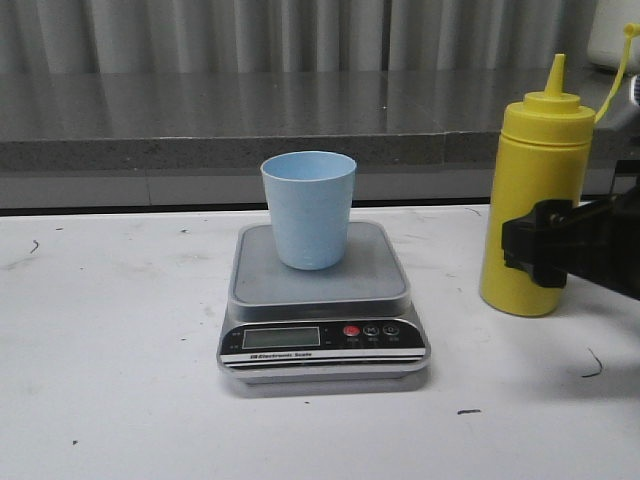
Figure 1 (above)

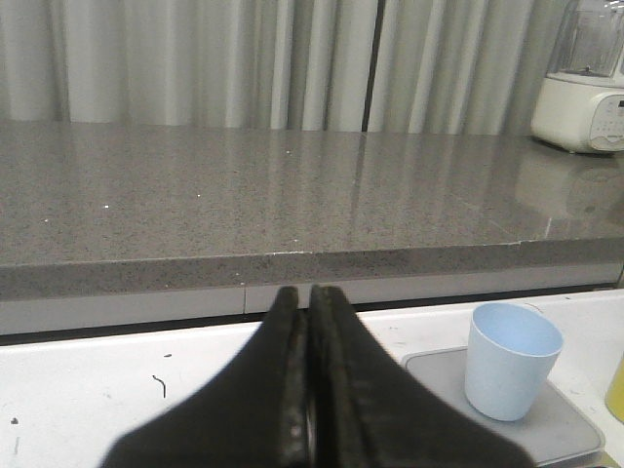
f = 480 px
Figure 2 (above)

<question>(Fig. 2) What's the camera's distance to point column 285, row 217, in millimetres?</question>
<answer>656 millimetres or so.</answer>
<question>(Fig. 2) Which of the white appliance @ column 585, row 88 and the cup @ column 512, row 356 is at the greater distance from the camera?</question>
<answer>The white appliance is the farther one.</answer>
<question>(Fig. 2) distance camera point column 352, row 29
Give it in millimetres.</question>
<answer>The camera is 1113 millimetres from point column 352, row 29.</answer>
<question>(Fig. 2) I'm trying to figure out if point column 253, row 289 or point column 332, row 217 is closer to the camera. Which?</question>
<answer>That would be point column 253, row 289.</answer>
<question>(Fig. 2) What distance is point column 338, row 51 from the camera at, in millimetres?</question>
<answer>About 1135 millimetres.</answer>
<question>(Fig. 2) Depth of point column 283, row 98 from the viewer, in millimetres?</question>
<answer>I'd estimate 1111 millimetres.</answer>
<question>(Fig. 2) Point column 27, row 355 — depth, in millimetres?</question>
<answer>It's about 503 millimetres away.</answer>
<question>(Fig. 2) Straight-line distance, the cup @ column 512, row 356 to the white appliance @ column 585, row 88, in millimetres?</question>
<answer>The distance is about 951 millimetres.</answer>
